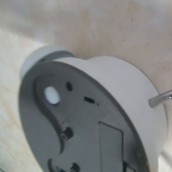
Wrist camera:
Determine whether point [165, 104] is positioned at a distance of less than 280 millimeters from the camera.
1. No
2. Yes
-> 2. Yes
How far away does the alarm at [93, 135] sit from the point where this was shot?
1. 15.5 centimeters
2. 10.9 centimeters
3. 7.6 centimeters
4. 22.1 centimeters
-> 2. 10.9 centimeters
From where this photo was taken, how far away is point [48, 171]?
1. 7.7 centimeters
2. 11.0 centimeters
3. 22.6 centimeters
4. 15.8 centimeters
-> 4. 15.8 centimeters
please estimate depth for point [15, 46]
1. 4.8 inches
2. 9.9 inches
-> 2. 9.9 inches
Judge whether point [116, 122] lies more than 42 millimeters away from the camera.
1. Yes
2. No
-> 1. Yes
